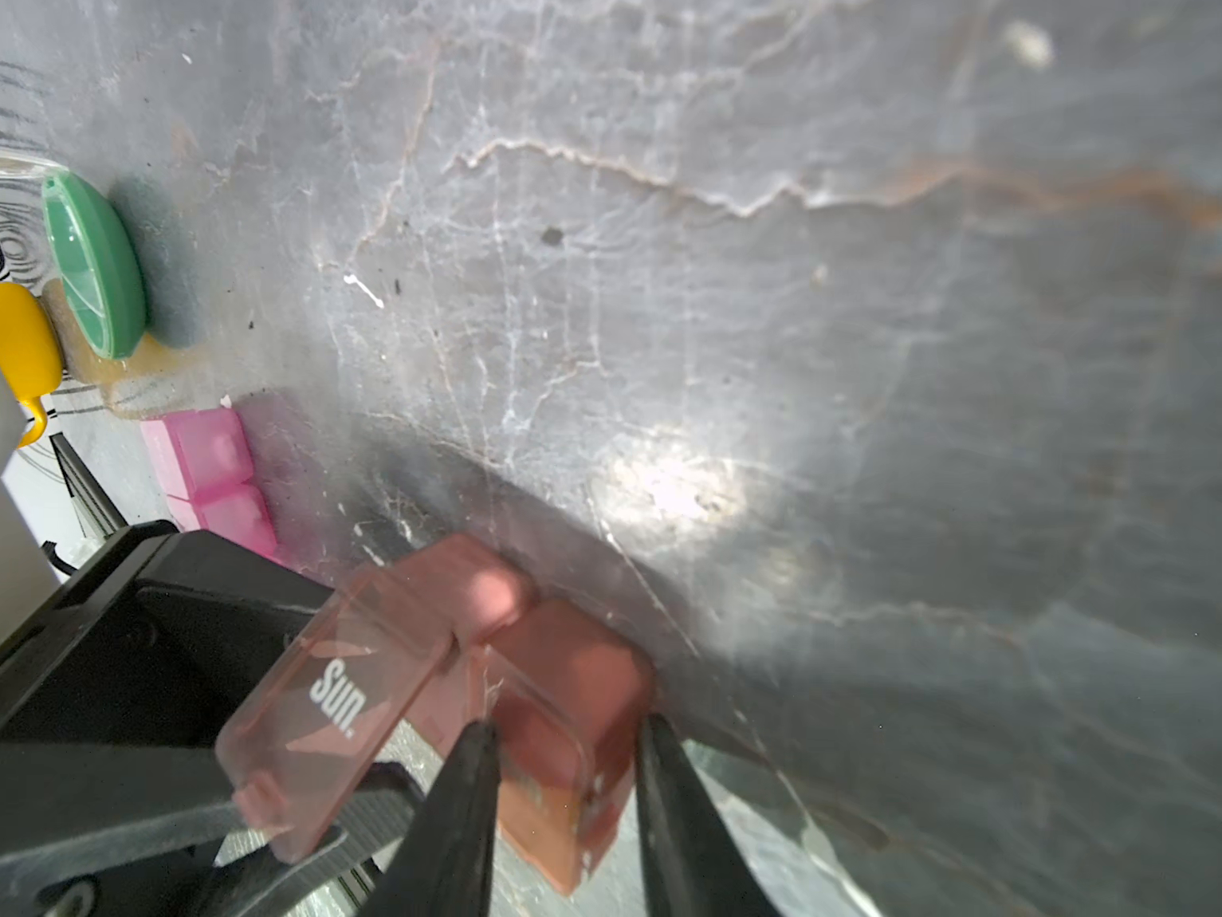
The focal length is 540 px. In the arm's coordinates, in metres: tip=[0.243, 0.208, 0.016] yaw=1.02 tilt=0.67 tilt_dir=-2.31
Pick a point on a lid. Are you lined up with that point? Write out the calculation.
Lid: at (88, 237)
Where the gripper would land if lowered straight down: (568, 741)
Gap right in the image ≈ -0.236 m
Gap up in the image ≈ 0.076 m
Image right, in the arm's axes = (cos(yaw), sin(yaw)) = (cos(1.02), sin(1.02)) = (0.523, 0.852)
Image up, in the arm's axes = (-sin(yaw), cos(yaw)) = (-0.852, 0.523)
Move = gap right · image right + gap up · image up = -0.236 · (0.523, 0.852) + 0.076 · (-0.852, 0.523) = (-0.188, -0.161) m
New position = tip + move = (0.243, 0.208) + (-0.188, -0.161) = (0.055, 0.047) m
Distance to move = √((-0.188)² + (-0.161)²) = 0.248 m
Lined up (within 0.02 m)? 0.248 ≥ 0.02, so no
